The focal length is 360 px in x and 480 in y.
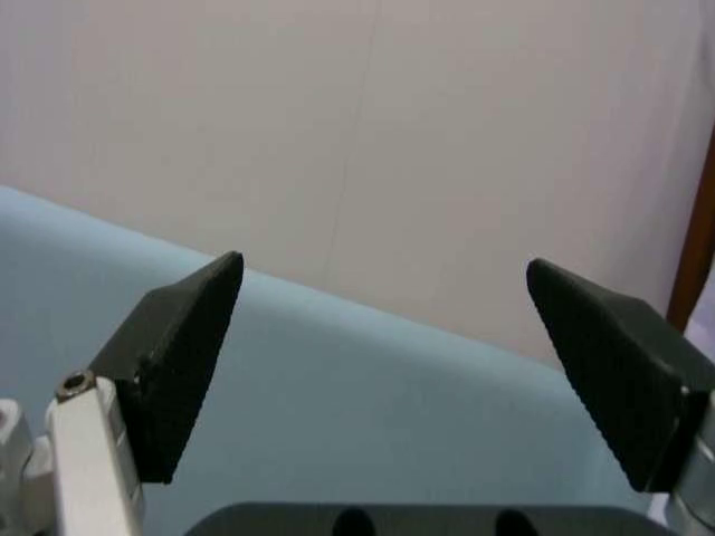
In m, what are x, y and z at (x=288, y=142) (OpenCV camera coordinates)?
(-0.127, -0.185, 0.695)

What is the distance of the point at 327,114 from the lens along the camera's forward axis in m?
0.704

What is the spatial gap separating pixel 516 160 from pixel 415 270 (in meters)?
0.282

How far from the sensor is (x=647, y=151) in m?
0.815

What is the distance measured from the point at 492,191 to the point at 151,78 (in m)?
0.686

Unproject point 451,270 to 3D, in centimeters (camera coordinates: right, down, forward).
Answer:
(20.9, 0.1, 78.1)

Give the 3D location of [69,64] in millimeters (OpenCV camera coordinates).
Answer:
(-497, -269, 623)

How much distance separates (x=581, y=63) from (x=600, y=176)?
19.1 centimetres

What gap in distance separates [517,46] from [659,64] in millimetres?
348

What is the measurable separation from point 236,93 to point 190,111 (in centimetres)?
8.6

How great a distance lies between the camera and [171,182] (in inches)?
26.18

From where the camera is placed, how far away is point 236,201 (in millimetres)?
689

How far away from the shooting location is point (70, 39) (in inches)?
24.45

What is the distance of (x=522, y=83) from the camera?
756mm

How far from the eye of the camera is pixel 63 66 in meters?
0.622

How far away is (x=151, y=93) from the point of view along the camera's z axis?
64.7 centimetres

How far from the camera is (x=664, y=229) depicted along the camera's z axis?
32.89 inches

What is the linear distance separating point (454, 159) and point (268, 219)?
391 mm
